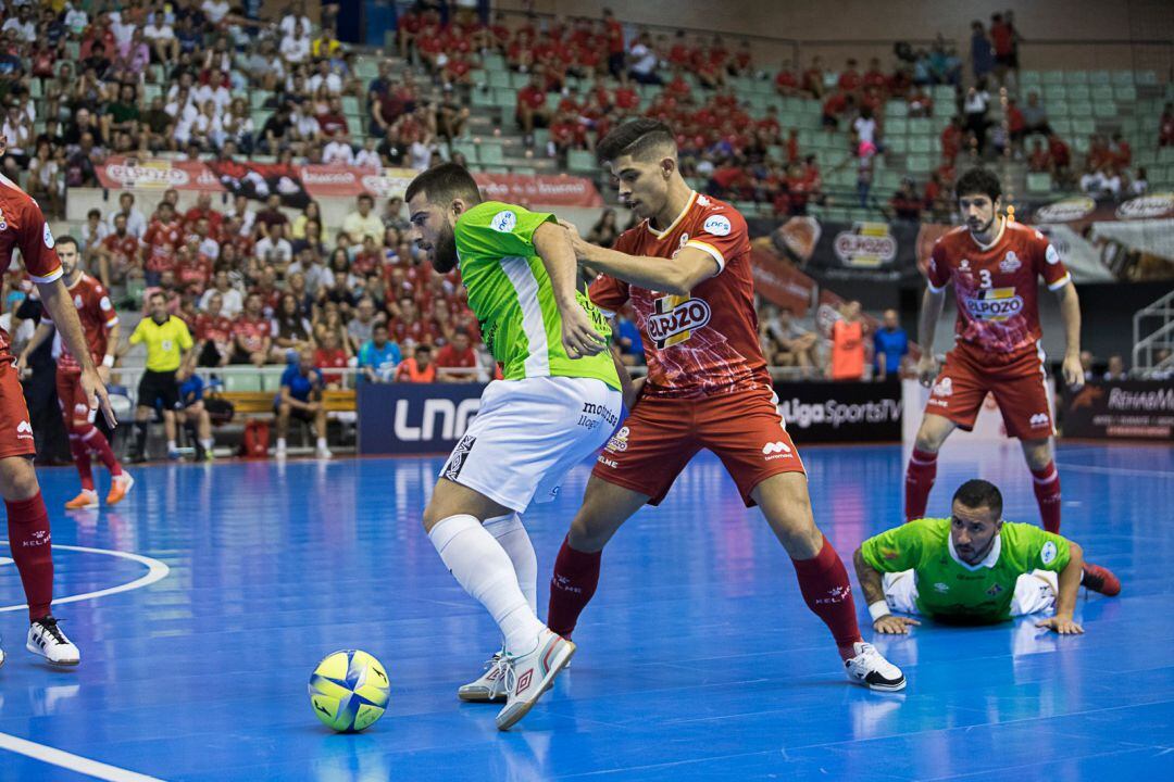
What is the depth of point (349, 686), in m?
4.719
